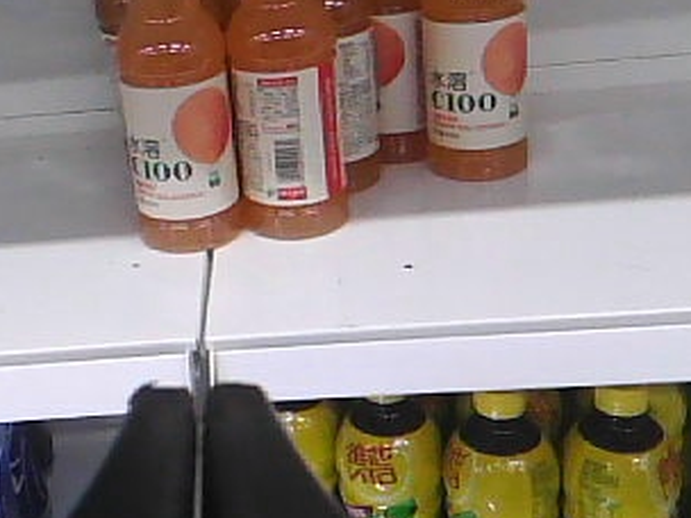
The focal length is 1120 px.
Question: What's the z-distance of pixel <173, 98> from the camera?
Answer: Maybe 62 centimeters.

Question: Camera distance of pixel <292, 260>?
Answer: Around 65 centimeters.

Question: Distance of pixel <301, 321> from the lens?
Answer: 59 centimeters from the camera.

Question: If I drew a straight line from pixel <307, 114> to pixel <580, 153>, how long would it be?
Answer: Looks like 21 centimeters.

Question: ok so pixel <562, 328> and pixel <580, 153>, which one is further away from the camera in this shot
Answer: That would be pixel <580, 153>.

Question: For this image, determine the depth of pixel <307, 114>.
Answer: That's 64 centimeters.

